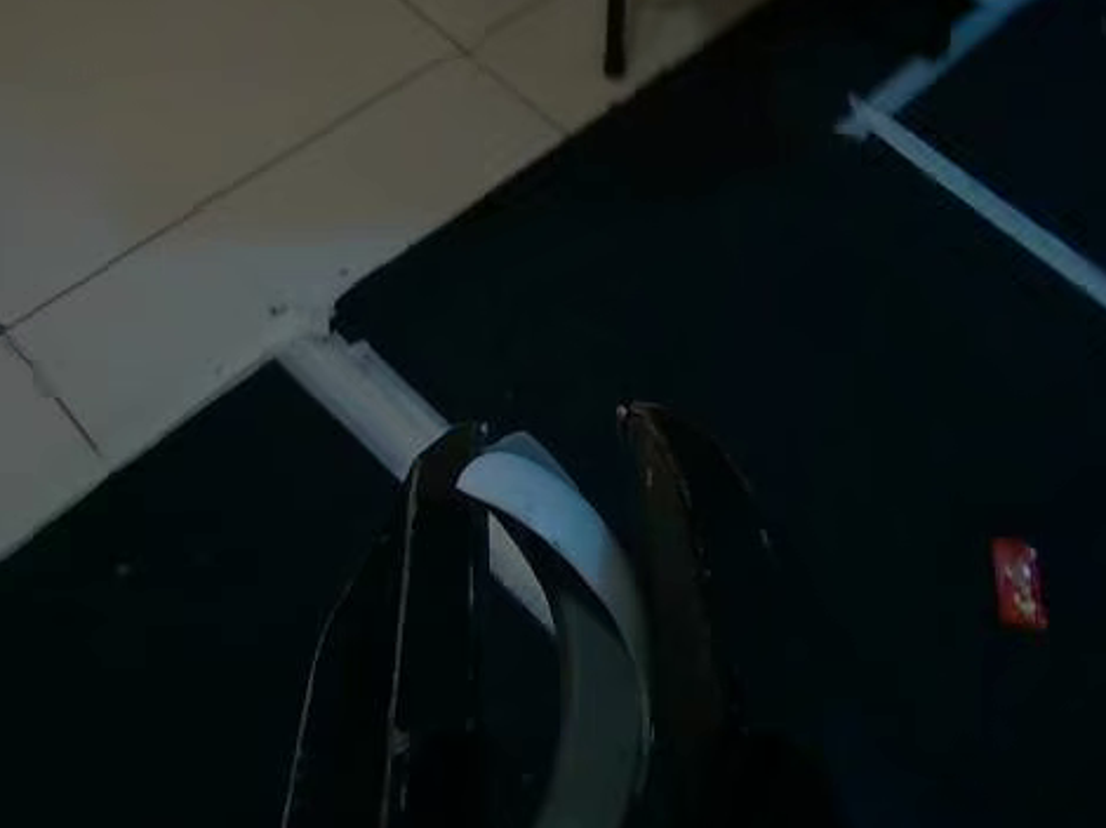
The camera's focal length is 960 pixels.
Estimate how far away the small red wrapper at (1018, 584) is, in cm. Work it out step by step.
Actual size ≈ 7.2 cm
Opposite edges: (1014, 538), (1024, 631)
Size in the image = √((1024 − 1014)² + (631 − 538)²) = 94 px
Distance from the camera = focal length × actual size ÷ size in the image = 960 × 7.2 ÷ 94 = 73.5 cm
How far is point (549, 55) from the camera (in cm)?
102.6
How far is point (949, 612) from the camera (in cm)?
73.1
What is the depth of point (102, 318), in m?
0.84
